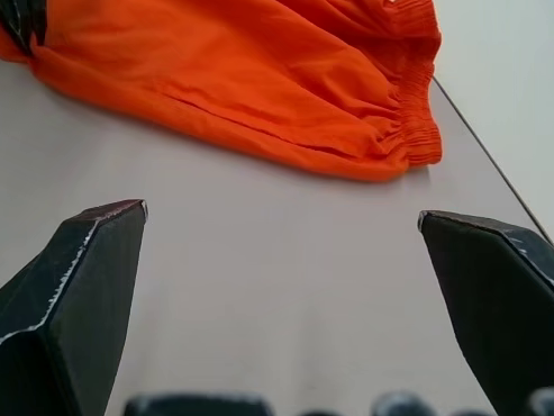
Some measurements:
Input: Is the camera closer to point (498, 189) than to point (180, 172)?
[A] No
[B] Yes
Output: A
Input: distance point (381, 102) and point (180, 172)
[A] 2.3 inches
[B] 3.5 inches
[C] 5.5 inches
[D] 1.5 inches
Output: C
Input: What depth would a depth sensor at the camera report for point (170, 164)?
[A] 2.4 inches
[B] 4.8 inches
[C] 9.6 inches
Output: C
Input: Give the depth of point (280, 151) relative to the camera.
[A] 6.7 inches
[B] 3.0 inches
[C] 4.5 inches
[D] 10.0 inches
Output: D
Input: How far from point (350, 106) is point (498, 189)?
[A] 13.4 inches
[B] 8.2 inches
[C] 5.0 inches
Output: C
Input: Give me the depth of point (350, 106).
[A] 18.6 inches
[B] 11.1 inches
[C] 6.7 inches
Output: B
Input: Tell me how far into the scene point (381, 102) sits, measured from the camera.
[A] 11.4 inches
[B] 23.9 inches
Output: A
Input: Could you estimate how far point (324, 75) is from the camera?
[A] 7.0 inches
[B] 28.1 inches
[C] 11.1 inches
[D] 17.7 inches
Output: C
